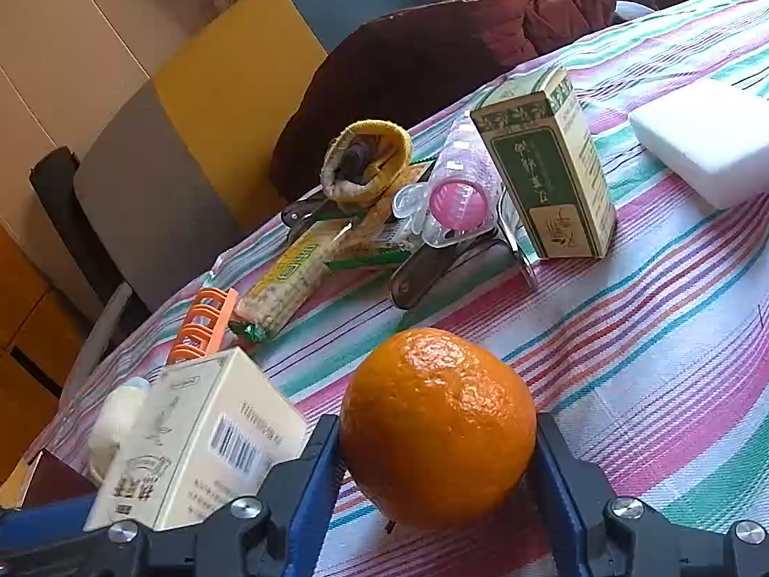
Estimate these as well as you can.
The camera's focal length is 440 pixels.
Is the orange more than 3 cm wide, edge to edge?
yes

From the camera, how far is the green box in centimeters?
roughly 14.6 cm

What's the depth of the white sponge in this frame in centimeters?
roughly 13.7 cm

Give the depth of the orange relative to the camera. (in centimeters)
roughly 9.1 cm

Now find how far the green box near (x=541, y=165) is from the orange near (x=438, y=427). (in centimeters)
roughly 10.1 cm

